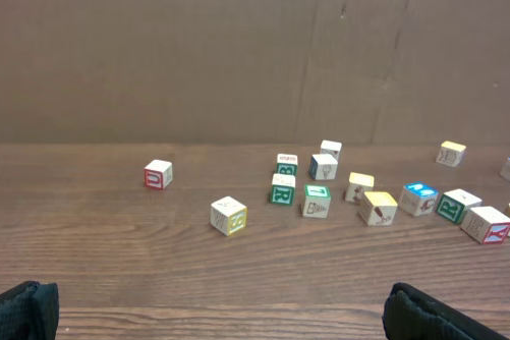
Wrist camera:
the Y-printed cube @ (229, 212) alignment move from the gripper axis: Right 2.3 cm, down 12.3 cm.
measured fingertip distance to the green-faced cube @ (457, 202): 43.3 cm.
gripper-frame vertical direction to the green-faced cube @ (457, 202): Down.
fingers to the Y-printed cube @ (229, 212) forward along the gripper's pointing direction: 25.5 cm.
